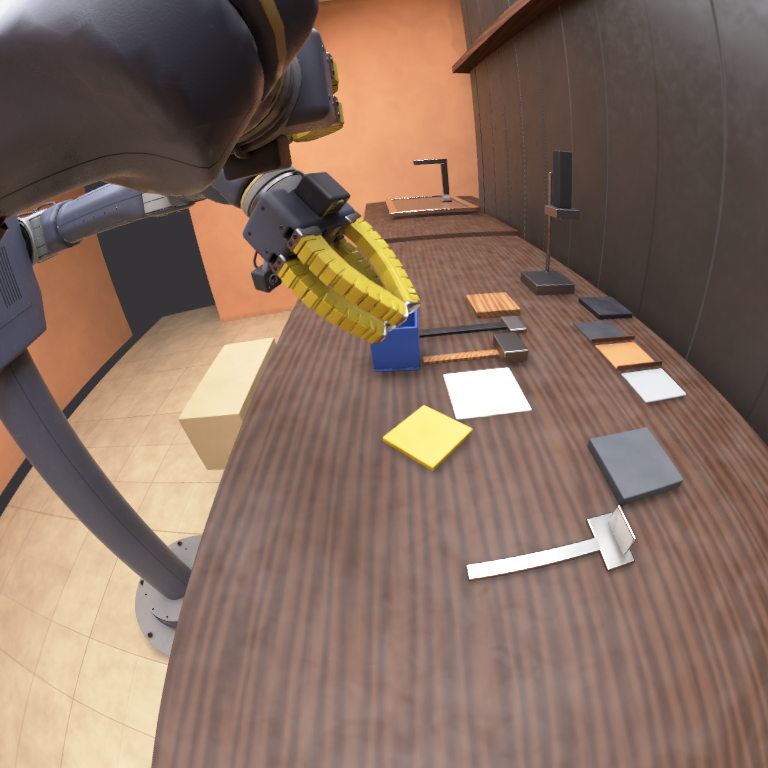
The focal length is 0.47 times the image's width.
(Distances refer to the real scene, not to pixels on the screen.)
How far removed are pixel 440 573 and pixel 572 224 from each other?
3.250ft

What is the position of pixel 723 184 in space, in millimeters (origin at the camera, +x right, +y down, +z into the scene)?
(539, -317, 318)

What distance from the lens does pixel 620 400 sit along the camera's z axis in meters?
0.421

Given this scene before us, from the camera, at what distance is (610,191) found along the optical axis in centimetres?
64.3

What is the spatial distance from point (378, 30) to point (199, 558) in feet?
10.758

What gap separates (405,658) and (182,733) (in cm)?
20.0

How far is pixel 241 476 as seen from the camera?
39.1 cm

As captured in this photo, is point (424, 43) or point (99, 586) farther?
point (424, 43)

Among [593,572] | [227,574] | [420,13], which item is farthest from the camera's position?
[420,13]

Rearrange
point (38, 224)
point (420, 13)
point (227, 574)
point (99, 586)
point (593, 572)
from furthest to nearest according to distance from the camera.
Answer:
point (420, 13), point (99, 586), point (38, 224), point (227, 574), point (593, 572)

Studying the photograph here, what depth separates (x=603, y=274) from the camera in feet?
2.512

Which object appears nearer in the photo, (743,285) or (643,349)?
(743,285)

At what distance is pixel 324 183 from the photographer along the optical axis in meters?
0.261

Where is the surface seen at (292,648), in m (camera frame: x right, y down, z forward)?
(-0.074, 0.213, 0.227)

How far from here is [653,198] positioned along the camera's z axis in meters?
0.506

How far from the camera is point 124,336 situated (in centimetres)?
327.6

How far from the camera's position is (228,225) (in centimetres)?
270.4

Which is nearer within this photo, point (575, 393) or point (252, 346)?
point (575, 393)

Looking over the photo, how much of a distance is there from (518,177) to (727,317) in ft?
3.389

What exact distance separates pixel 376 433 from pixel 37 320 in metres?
0.766

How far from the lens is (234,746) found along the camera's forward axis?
151mm

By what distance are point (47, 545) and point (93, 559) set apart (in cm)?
45.0

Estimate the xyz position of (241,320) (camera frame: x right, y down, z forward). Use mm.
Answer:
(-1360, -606, 3196)
